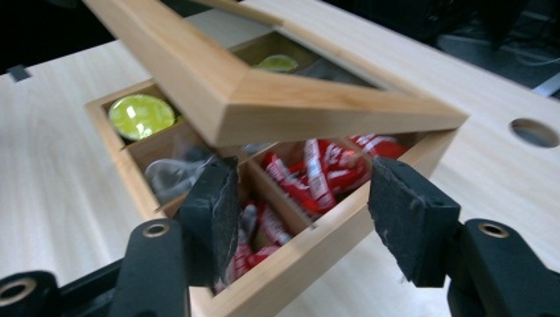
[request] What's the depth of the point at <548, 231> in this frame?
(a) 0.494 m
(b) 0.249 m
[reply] (b)
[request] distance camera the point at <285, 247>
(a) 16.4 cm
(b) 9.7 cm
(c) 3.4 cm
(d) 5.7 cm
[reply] (a)
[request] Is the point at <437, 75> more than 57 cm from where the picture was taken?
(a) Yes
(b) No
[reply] (b)
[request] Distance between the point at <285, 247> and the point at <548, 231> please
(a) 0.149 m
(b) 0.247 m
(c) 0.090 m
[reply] (b)
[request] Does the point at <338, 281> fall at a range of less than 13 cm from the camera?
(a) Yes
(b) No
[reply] (b)
